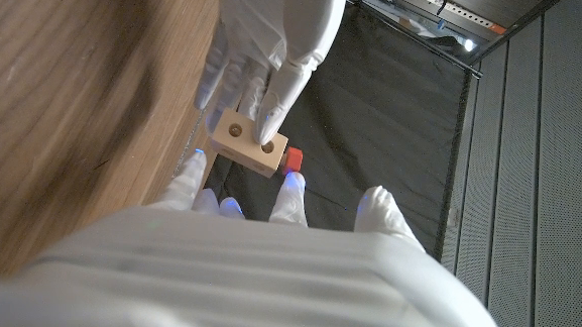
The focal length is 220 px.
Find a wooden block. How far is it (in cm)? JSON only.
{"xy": [234, 143], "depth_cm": 18.6}
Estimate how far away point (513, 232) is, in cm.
115.3
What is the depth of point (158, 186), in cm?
37.2
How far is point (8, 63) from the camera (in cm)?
13.0
